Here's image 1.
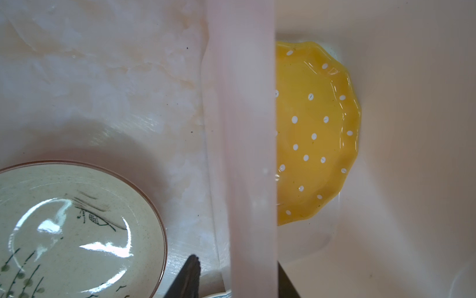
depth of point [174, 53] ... 198 mm
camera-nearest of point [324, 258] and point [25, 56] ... Point [25, 56]
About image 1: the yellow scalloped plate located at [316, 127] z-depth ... 247 mm
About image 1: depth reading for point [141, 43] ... 187 mm
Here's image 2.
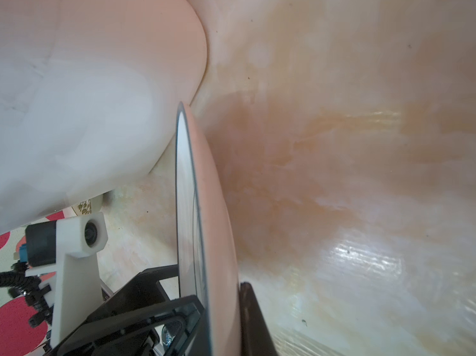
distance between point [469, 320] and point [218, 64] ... 187 mm
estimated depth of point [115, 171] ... 172 mm
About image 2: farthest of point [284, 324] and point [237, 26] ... Point [284, 324]
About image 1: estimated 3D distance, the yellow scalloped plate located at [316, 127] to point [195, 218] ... 183 mm
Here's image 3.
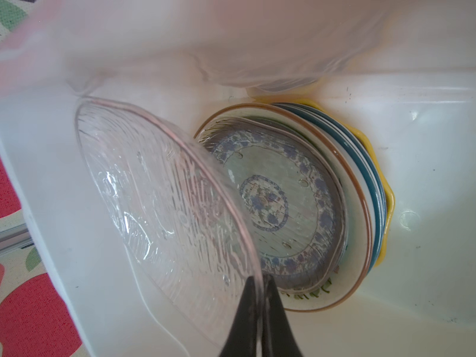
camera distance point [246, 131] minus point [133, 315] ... -52 mm
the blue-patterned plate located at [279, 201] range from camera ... 176 mm
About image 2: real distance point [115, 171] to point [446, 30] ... 206 mm
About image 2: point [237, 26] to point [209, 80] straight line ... 39 mm
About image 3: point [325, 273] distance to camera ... 164 mm
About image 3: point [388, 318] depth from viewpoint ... 198 mm
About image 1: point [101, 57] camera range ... 178 mm
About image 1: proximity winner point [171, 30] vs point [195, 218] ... Point [171, 30]
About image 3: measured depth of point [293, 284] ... 186 mm
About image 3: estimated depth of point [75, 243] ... 178 mm
